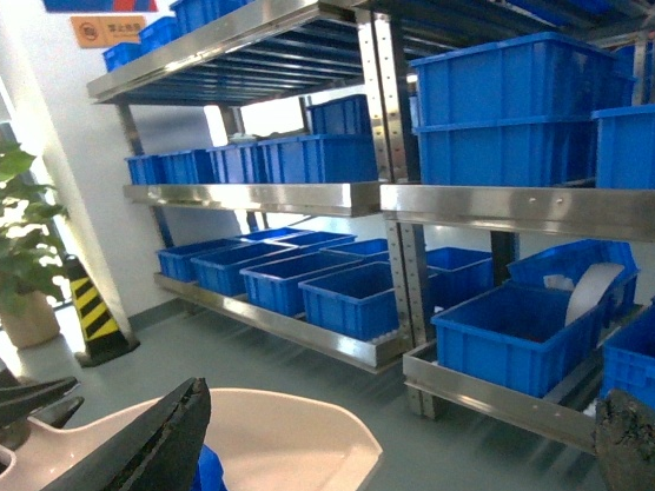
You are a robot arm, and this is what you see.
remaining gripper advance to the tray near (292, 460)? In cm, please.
13.5 centimetres.
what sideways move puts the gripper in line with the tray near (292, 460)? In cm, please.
5.5 centimetres left.
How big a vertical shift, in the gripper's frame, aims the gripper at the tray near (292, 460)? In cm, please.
18.1 centimetres down.
